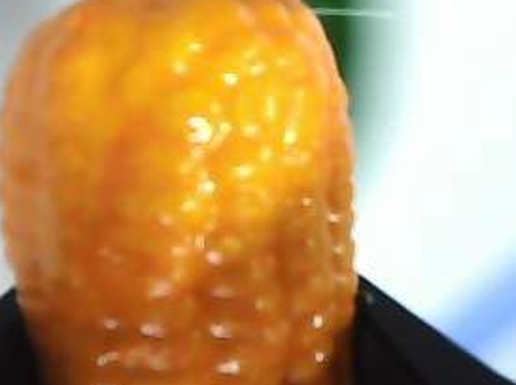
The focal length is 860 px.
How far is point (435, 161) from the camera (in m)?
0.239
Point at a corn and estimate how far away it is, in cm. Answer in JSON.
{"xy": [172, 155], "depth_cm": 9.5}
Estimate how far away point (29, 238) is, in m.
0.104
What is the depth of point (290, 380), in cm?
10.3
